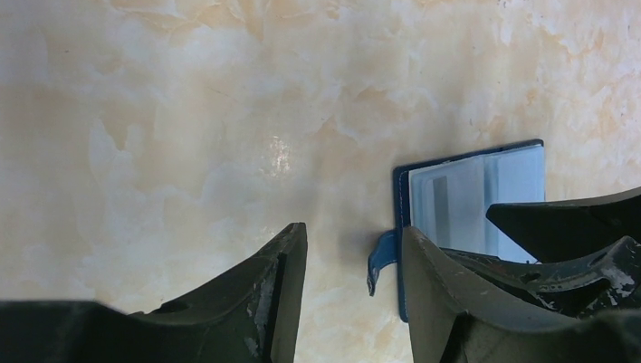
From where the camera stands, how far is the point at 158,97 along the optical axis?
6.76 inches

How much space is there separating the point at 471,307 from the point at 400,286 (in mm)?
189

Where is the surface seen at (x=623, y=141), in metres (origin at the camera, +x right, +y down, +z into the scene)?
(0.315, -0.042, 0.380)

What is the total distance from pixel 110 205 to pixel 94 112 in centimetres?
3.8

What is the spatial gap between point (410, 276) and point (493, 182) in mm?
187

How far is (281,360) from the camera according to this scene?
0.097 m

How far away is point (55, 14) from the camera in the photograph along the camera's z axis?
152mm

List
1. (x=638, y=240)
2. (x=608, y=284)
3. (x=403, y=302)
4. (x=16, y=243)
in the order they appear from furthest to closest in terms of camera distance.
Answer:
(x=403, y=302) > (x=638, y=240) > (x=16, y=243) > (x=608, y=284)

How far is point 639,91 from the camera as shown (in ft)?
1.262

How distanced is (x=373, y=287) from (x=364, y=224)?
0.041 m

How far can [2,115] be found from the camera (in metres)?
0.149

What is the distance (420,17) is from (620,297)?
18.1 centimetres

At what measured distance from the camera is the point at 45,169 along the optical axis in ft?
0.514

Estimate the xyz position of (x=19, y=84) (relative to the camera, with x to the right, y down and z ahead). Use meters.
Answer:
(-0.109, -0.035, 0.150)

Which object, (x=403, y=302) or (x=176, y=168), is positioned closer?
(x=176, y=168)

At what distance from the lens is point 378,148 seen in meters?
0.230

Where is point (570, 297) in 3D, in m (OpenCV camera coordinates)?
(0.099, 0.046, 0.146)

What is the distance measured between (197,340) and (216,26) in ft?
0.529

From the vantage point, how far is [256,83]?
191 millimetres

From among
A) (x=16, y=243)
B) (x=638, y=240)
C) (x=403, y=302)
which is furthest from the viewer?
(x=403, y=302)

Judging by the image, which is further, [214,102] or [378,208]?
[378,208]

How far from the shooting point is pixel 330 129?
213 millimetres

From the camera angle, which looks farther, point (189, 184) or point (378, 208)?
point (378, 208)
